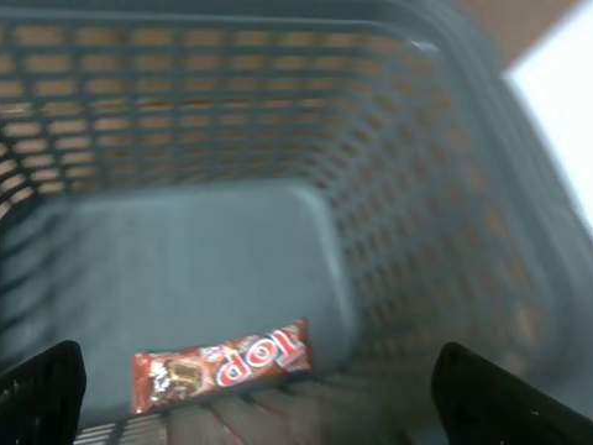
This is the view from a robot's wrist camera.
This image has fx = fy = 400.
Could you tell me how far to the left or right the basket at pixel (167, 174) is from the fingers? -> left 9.4 centimetres
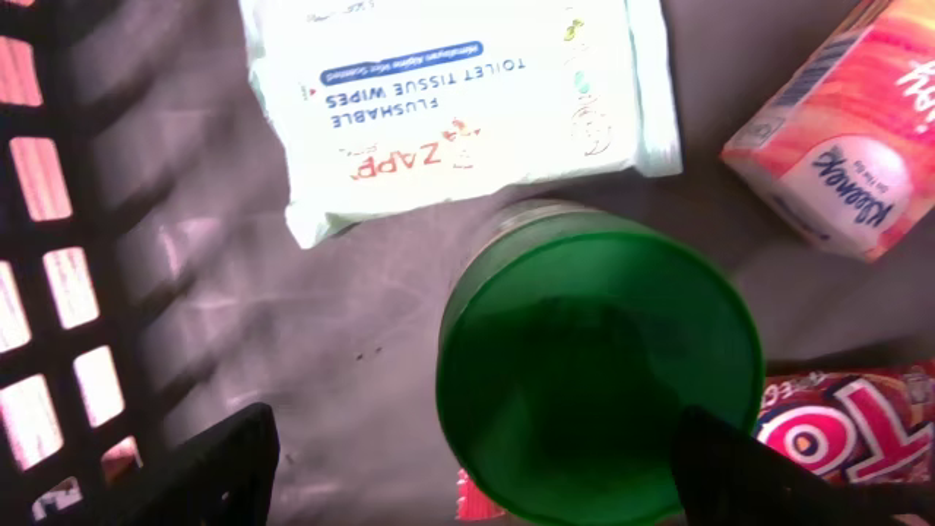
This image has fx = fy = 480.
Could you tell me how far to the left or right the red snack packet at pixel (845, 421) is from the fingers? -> right 12.6 centimetres
